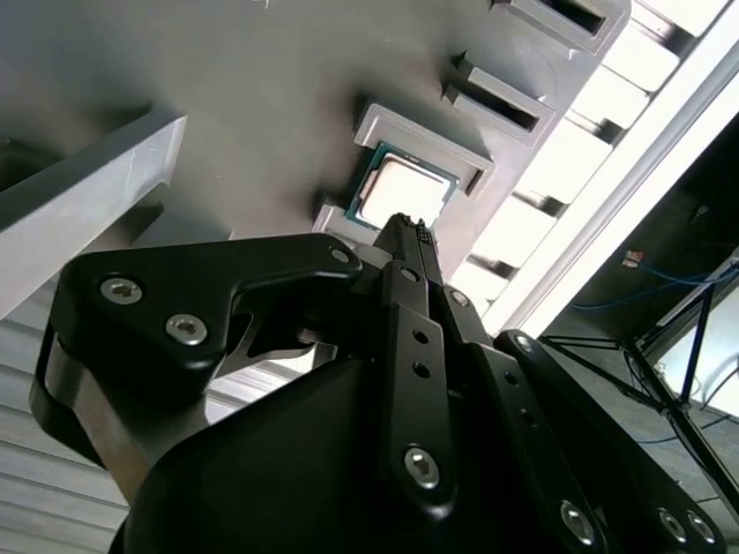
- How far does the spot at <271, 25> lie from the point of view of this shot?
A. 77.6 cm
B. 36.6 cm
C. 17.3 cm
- C. 17.3 cm
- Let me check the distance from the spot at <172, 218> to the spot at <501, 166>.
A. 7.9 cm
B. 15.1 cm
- B. 15.1 cm
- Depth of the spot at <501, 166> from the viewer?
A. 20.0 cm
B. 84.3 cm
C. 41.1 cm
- A. 20.0 cm
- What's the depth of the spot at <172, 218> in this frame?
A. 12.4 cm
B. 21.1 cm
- B. 21.1 cm
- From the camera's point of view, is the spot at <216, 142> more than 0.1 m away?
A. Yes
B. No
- A. Yes
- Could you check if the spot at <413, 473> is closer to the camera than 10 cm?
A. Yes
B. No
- A. Yes
